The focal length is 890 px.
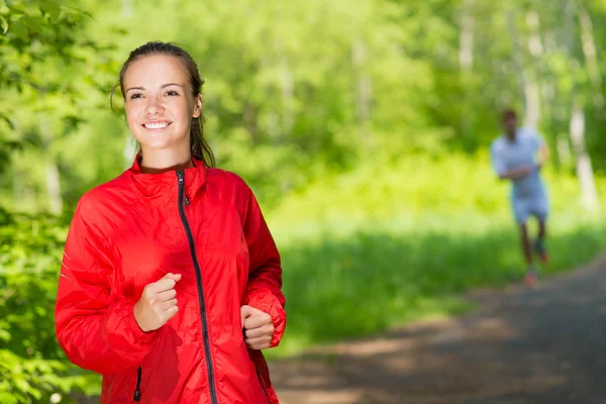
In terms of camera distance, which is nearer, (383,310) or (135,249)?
(135,249)

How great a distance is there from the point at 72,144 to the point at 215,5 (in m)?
6.25

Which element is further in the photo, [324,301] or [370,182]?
[370,182]

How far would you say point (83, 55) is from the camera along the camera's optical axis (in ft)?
14.8

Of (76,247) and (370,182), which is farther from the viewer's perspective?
(370,182)

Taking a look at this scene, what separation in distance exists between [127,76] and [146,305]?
2.36 ft

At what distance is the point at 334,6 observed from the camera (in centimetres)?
2988

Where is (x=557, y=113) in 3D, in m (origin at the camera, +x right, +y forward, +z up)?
(11.36, 39.75, 3.95)

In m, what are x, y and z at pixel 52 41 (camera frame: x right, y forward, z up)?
(-1.18, 4.18, 0.75)

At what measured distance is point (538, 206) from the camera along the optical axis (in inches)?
471

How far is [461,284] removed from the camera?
12961 mm

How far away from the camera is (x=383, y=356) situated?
8773 millimetres

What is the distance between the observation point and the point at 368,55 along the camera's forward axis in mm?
32125

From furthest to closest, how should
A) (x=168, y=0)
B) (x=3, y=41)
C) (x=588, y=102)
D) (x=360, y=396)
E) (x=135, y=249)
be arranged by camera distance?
(x=588, y=102)
(x=168, y=0)
(x=360, y=396)
(x=3, y=41)
(x=135, y=249)

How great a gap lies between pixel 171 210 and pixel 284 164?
2963 cm

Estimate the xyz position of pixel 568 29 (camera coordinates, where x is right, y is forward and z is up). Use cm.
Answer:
(879, 2947, 571)

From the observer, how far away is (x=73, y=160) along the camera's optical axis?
29578 mm

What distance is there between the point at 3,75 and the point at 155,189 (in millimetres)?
2238

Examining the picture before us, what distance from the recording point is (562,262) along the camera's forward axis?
47.3ft

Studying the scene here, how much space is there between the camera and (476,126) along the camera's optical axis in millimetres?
36781

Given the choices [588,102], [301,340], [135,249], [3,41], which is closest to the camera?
[135,249]

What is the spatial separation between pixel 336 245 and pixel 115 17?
11.5 meters

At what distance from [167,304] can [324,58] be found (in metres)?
31.0
